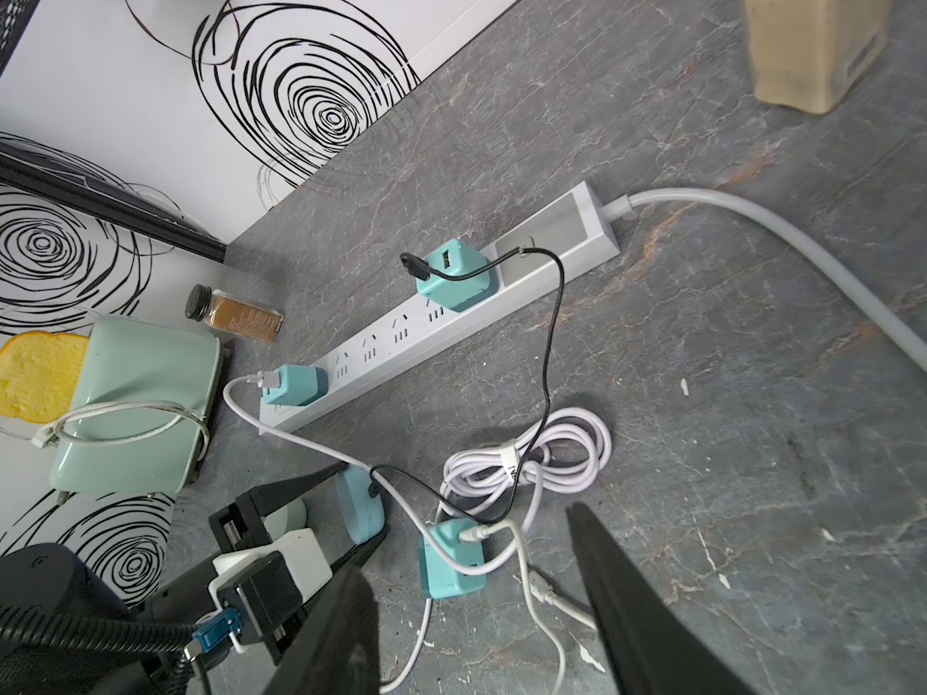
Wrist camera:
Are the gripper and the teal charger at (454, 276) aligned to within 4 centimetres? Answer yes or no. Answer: yes
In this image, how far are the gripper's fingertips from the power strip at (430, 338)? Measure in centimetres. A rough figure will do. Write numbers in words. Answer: twenty-six centimetres
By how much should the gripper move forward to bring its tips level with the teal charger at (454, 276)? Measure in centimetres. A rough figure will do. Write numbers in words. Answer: twenty-one centimetres
